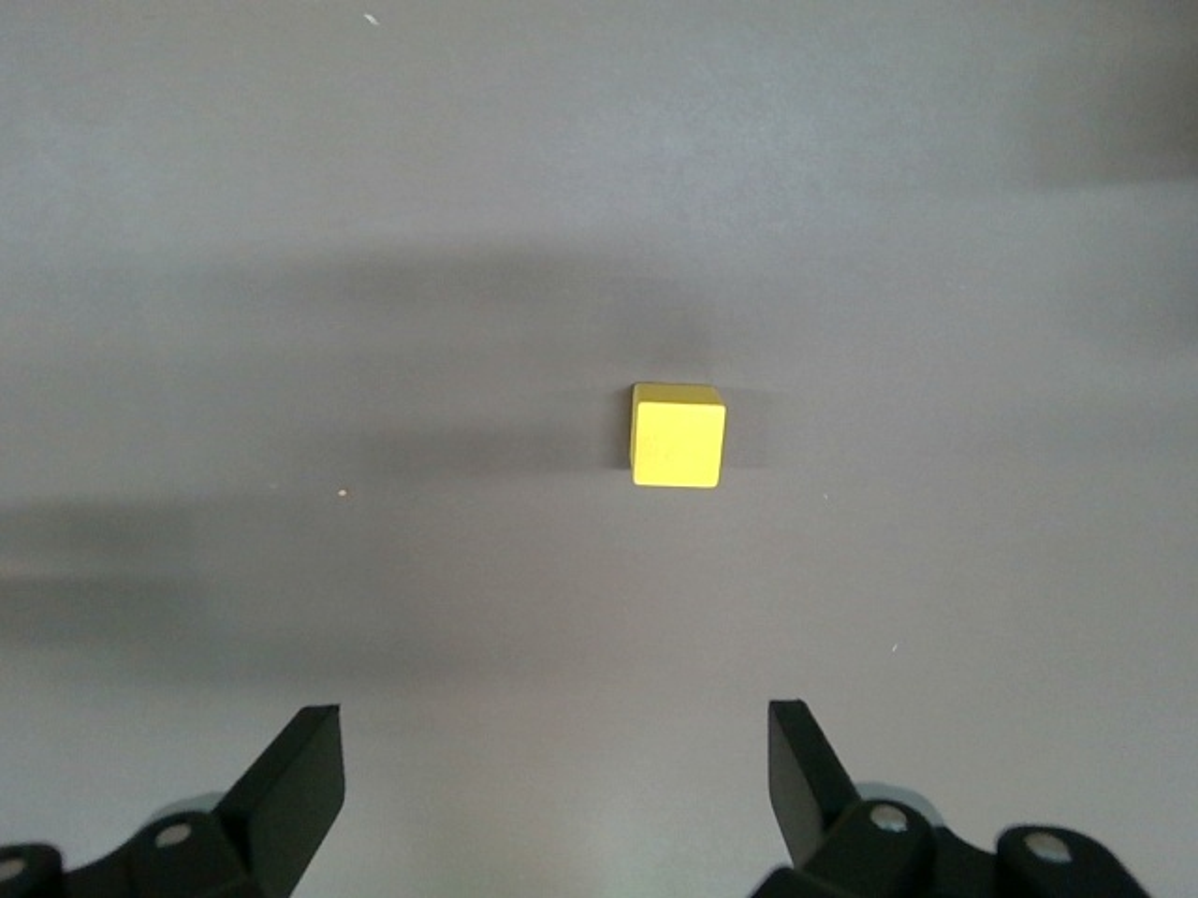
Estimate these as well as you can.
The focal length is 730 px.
Input: In the real world, how wide is the block (inches)? Digits only.
Output: 2.1
